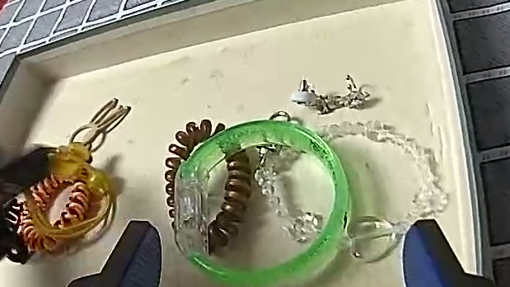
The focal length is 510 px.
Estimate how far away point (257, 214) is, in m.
0.222
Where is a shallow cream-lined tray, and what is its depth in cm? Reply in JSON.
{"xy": [226, 56], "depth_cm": 29.6}
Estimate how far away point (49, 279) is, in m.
0.241
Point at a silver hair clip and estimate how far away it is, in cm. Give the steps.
Position in the image: (304, 96)
Edges: (291, 99), (368, 91)
Apparent size = sqrt((368 - 291)**2 + (99 - 91)**2) = 77 px
Physical size ~ 3.7 cm
Depth = focal length * physical size / apparent size = 510 * 3.7 / 77 = 24.5 cm
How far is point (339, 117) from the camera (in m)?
0.239
